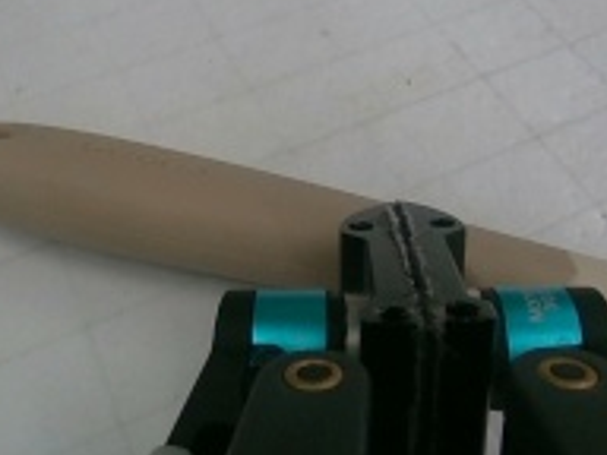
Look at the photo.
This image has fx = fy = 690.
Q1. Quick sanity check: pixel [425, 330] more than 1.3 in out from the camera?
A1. yes

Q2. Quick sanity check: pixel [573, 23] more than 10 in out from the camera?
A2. no

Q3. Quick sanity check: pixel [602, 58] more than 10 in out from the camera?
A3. no

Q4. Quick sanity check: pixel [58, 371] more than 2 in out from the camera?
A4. yes

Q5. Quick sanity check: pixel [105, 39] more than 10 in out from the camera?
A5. no

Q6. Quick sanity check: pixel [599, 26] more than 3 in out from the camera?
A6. yes

